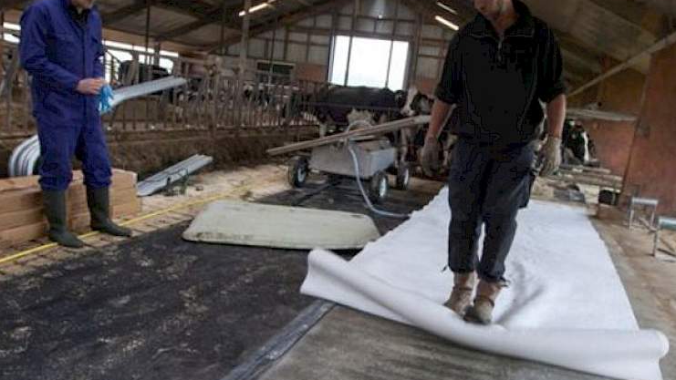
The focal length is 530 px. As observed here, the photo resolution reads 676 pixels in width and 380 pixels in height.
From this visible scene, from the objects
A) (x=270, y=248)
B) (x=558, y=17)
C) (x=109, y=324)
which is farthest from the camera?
(x=558, y=17)

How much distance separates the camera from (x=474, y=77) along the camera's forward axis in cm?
213

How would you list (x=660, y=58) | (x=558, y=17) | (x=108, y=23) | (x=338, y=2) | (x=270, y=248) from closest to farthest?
(x=270, y=248) < (x=660, y=58) < (x=558, y=17) < (x=108, y=23) < (x=338, y=2)

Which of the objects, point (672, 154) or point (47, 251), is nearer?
point (47, 251)

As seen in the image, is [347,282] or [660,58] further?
[660,58]

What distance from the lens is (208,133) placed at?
23.5 ft

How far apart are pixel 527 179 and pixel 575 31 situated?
7.82 metres

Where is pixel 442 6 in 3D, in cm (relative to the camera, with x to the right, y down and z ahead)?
(321, -566, 1642)

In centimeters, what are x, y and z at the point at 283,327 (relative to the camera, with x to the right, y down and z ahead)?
(-23, 58, 228)

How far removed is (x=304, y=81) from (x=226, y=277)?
25.1ft

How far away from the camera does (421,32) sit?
20.3 metres

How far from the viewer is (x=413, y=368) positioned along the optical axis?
1.89 meters

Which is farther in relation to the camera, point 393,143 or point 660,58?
point 393,143

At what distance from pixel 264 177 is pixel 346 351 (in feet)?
15.1

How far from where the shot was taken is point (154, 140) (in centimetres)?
590

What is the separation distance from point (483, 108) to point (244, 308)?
1.38m

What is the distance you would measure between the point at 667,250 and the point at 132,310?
4.19 m

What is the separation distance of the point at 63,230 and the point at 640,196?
5.15 meters

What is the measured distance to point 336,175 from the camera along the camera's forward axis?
581 cm

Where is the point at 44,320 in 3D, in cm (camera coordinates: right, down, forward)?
(-118, 52, 214)

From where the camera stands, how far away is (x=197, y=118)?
705 cm

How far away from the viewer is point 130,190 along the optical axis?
3.84 meters

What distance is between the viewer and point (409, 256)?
9.96 ft
